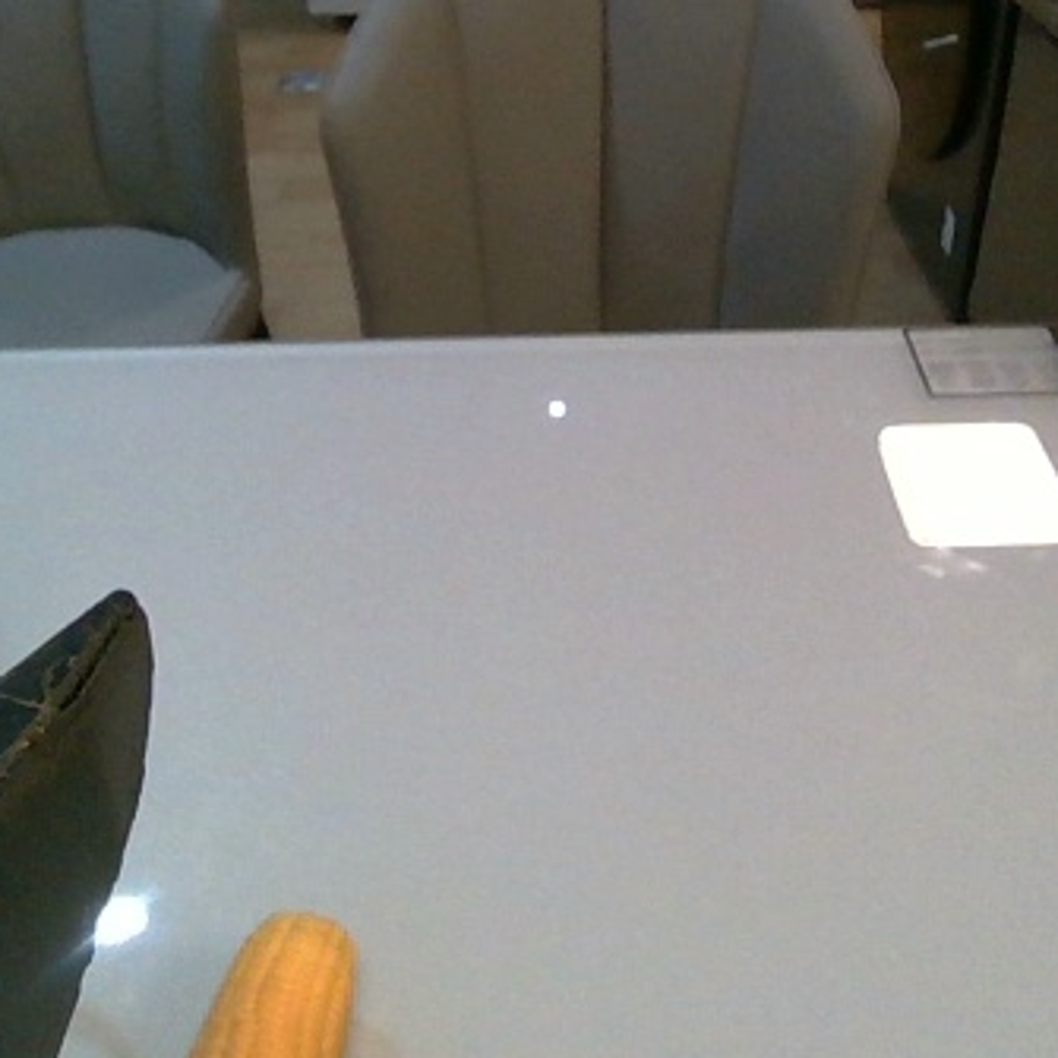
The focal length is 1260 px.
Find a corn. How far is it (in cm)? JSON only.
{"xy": [270, 1043], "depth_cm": 37.3}
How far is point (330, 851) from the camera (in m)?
0.492
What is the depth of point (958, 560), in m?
0.641
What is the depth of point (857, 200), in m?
1.016
